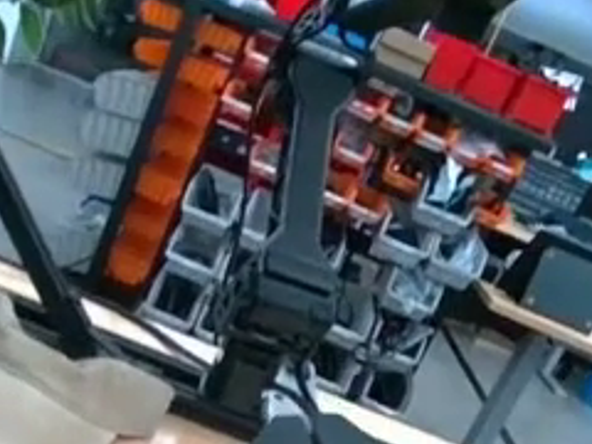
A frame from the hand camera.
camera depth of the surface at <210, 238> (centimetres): 247.9
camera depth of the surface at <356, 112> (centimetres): 233.6
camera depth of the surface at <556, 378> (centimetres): 422.1
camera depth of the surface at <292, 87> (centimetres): 77.3
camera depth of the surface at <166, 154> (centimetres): 266.0
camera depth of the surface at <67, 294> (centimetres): 67.0
